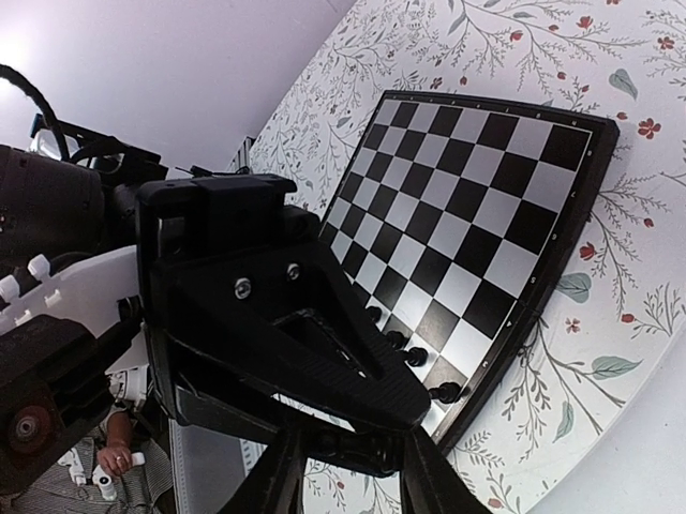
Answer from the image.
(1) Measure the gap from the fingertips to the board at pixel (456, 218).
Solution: 22.1 centimeters
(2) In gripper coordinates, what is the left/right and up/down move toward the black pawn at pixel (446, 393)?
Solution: right by 7.0 centimeters / down by 10.2 centimeters
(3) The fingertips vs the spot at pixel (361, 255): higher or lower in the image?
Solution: lower
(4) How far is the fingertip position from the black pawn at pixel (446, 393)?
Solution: 16.6 centimeters
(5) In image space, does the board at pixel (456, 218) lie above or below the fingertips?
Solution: above
